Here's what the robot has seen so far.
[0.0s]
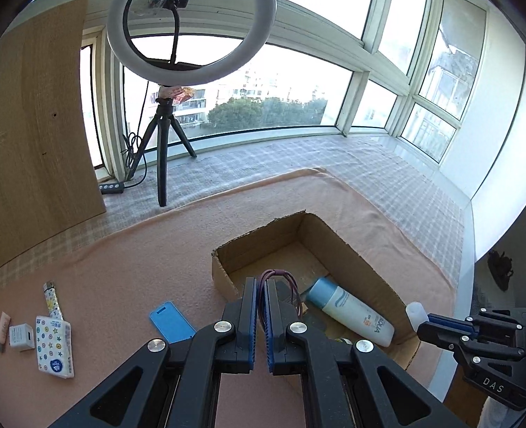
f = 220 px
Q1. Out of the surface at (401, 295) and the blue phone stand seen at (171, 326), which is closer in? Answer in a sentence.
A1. Out of the surface at (401, 295) and the blue phone stand seen at (171, 326), closest to the camera is the blue phone stand seen at (171, 326).

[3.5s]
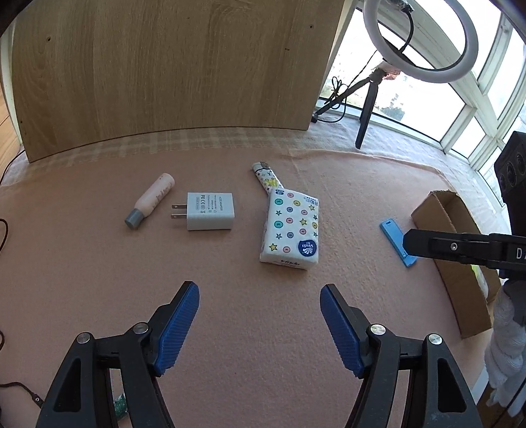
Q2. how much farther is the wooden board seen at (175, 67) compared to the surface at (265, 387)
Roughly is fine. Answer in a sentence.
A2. Seen from the camera, the wooden board seen at (175, 67) lies further off than the surface at (265, 387) by about 105 millimetres.

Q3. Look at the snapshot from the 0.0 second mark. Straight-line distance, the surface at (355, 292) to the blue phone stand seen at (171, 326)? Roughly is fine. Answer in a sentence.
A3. The actual distance between the surface at (355, 292) and the blue phone stand seen at (171, 326) is close to 260 millimetres.

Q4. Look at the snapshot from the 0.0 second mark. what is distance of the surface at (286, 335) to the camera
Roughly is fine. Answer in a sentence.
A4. Looking through the camera, the surface at (286, 335) is about 75 millimetres away.

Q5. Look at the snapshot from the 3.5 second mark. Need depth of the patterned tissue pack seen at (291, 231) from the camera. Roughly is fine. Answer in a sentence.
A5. The z-distance from the camera to the patterned tissue pack seen at (291, 231) is 201 millimetres.

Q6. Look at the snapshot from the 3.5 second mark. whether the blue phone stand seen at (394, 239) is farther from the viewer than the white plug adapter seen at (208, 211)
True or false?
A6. True

